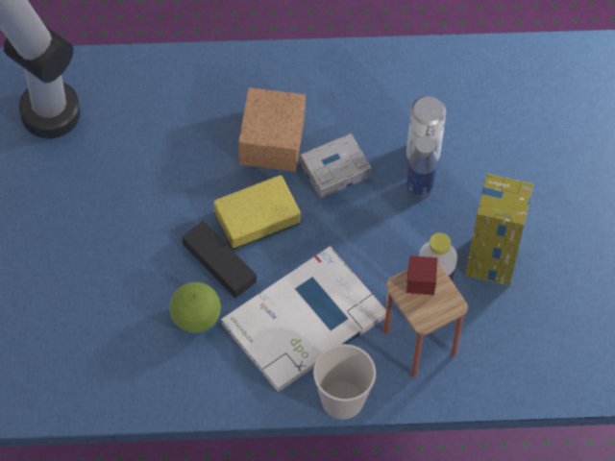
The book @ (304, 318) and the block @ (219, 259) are sixteen centimetres apart.
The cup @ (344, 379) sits two hundred ninety-three centimetres from the camera.
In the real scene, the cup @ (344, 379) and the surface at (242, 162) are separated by forty centimetres, point to point.
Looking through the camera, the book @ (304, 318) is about two hundred ninety-seven centimetres away.
